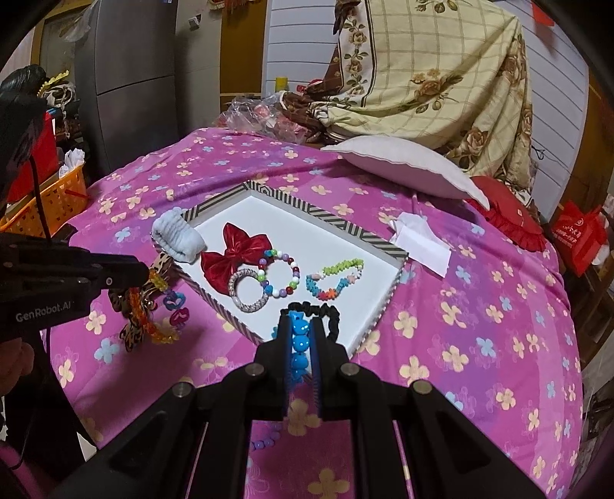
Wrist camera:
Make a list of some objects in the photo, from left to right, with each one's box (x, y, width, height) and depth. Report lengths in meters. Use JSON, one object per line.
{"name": "light blue scrunchie", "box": [152, 207, 53, 56], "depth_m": 0.312}
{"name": "white striped box", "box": [173, 181, 235, 175], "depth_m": 0.332}
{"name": "red velvet bow", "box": [201, 223, 71, 73], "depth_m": 0.300}
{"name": "silver hair tie", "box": [228, 269, 41, 44], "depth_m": 0.305}
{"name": "purple beaded bracelet", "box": [250, 422, 33, 29], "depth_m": 0.183}
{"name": "colorful beaded bracelet", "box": [257, 249, 43, 49], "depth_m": 0.323}
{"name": "black beaded bracelet", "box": [280, 301, 60, 41], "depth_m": 0.271}
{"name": "colorful beaded bracelet", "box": [305, 259, 59, 42], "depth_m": 0.302}
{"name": "white pillow", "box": [322, 135, 168, 75], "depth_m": 0.449}

